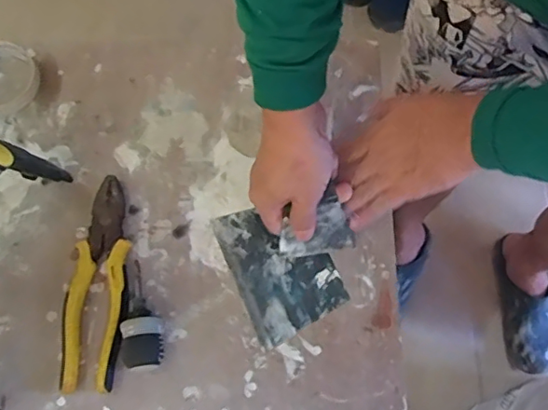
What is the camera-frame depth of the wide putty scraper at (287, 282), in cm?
56.1
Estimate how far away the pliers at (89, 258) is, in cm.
54.6
